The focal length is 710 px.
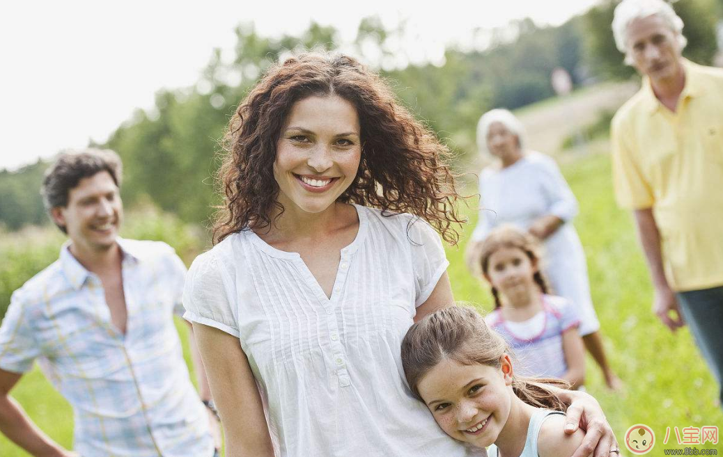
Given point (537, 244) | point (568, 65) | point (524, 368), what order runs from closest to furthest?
1. point (524, 368)
2. point (537, 244)
3. point (568, 65)

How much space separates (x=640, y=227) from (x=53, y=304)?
3302mm

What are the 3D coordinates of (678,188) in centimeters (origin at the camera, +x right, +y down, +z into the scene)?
(173, -22, 387)

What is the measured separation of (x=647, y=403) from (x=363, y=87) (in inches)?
152

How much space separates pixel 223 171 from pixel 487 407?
4.14ft

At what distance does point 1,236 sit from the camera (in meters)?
18.9

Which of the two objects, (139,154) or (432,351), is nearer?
(432,351)

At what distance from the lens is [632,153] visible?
411 centimetres

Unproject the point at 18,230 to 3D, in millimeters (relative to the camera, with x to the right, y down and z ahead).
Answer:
(-9724, 59, 20172)

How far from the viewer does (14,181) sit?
2611 centimetres

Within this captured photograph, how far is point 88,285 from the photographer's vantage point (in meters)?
3.55

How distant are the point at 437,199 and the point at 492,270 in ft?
6.33

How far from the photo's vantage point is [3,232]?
1938cm

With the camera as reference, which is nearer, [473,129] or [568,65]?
[473,129]

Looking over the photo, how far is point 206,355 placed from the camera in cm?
216

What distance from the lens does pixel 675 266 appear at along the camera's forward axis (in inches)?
157

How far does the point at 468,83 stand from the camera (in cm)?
4412

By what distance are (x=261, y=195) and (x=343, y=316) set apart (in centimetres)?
53

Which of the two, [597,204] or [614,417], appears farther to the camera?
[597,204]

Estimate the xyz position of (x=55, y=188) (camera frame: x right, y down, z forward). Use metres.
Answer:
(-1.63, -0.22, 3.79)

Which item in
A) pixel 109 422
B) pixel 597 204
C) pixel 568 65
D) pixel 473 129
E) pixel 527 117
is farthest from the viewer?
pixel 568 65

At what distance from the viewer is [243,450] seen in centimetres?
217

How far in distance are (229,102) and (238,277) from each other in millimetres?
34770
